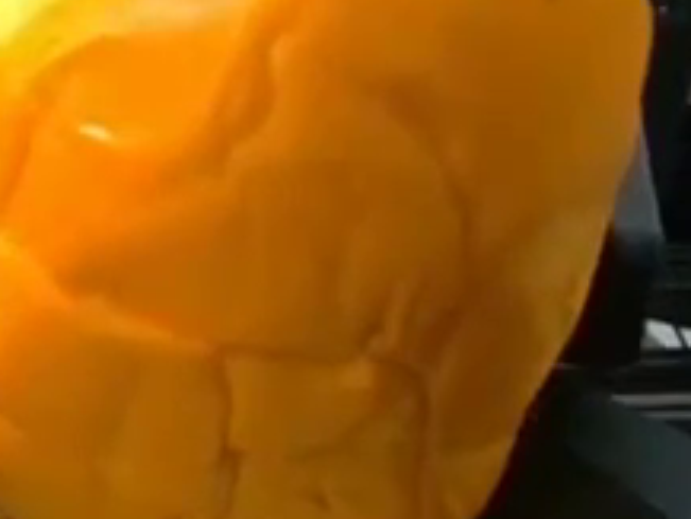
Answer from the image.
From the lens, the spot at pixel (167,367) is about 7.0 centimeters away.
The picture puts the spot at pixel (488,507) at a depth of 9.4 centimeters.
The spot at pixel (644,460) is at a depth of 8.2 centimeters.
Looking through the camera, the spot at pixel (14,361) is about 7.2 centimeters away.
